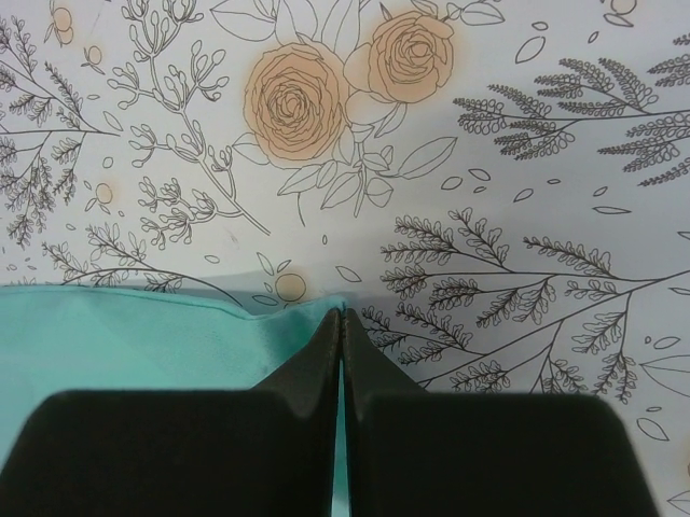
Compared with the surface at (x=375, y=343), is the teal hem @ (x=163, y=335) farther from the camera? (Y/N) Y
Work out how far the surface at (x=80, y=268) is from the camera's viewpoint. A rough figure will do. Approximately 19 centimetres
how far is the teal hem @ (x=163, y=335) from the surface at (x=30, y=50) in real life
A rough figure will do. Approximately 13 centimetres
